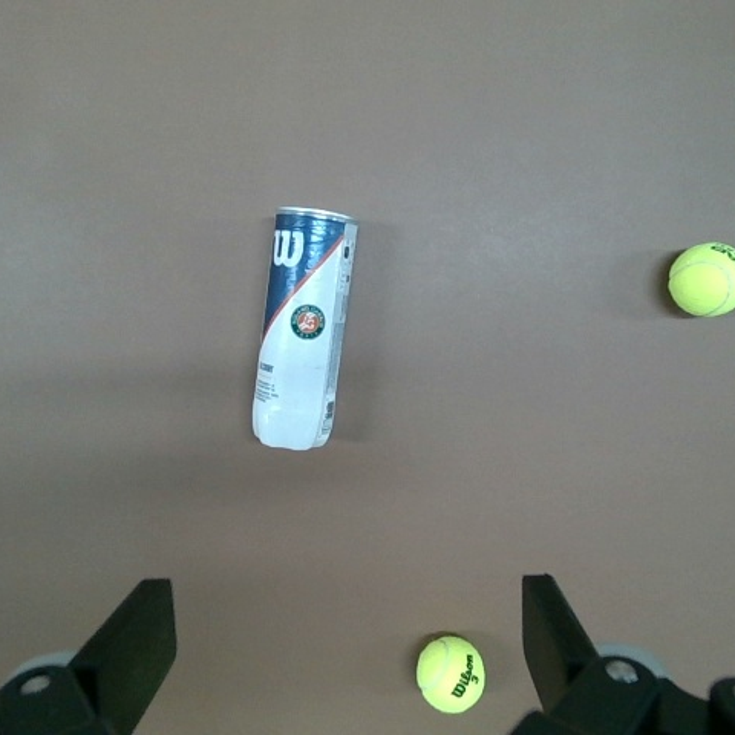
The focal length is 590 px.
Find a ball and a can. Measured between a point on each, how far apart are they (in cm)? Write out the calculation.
Ball: pixel (709, 274), depth: about 50.9 cm
Can: pixel (314, 241), depth: about 50.3 cm
Offset in the image plane: about 34.1 cm
Depth offset = 50.9 - 50.3 = 0.6 cm
Total distance = sqrt(offset in the image plane^2 + depth offset^2) = sqrt(34.1^2 + 0.6^2) = 34.1 cm
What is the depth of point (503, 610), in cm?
61.6
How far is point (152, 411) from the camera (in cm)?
59.1
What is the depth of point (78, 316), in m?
0.577
